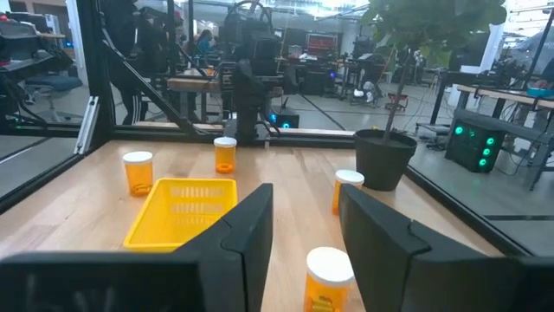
If the end effector travels 9.1 inches straight along where it's pointed, does it stop short of the white cap at (330,267)? True or false?
=> False
If the end effector travels 5.4 inches straight along where it's pointed, does it stop short of the basket at (187,204)? True or false?
=> True
what sideways move puts the gripper in line with the basket at (187,204)? Roughly is fine.
=> Left 6 inches
Report the white cap at (330,267)'s offset above or below the gripper's aim line in the tool frame. Roughly is fine.
=> Down 5 inches
In this wrist-cam shot, is the white cap at (330,267) on the left or the right side of the fingers?
=> Right
